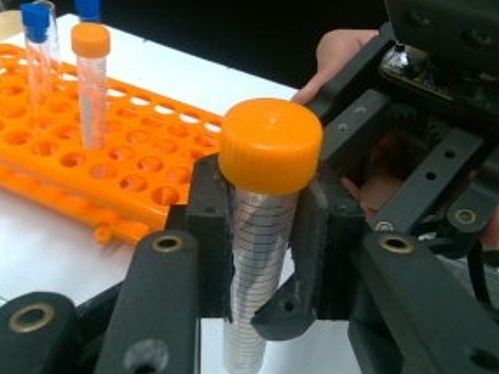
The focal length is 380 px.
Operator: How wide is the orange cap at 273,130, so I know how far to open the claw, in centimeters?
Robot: 2.2
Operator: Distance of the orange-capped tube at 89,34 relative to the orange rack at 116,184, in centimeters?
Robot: 8.9
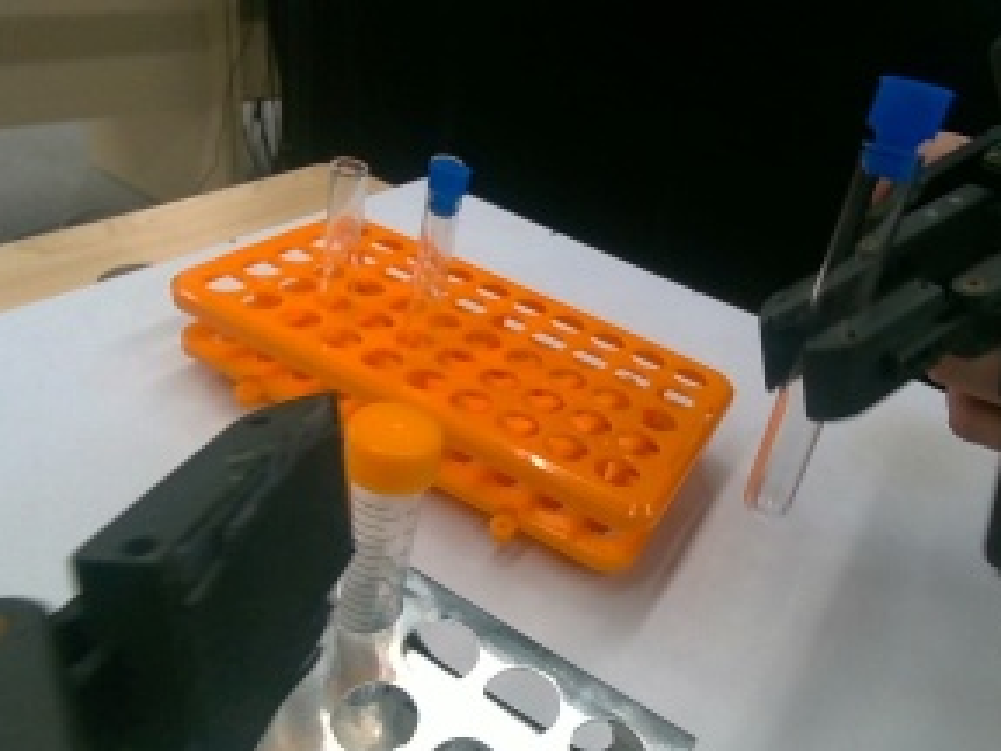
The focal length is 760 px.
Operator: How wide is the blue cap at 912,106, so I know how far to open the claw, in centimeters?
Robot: 1.4
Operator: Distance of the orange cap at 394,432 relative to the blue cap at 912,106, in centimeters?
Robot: 13.4
